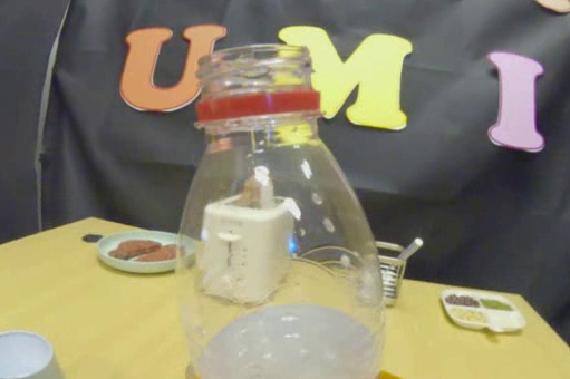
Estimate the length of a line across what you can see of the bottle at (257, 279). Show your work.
True span: about 5.6 cm
Edges: (179, 290), (378, 263)
Span in the image = sqrt((378 - 179)^2 + (290 - 263)^2) = 201 px
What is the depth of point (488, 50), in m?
0.748
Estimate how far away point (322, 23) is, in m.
0.838
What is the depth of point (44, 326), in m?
0.434
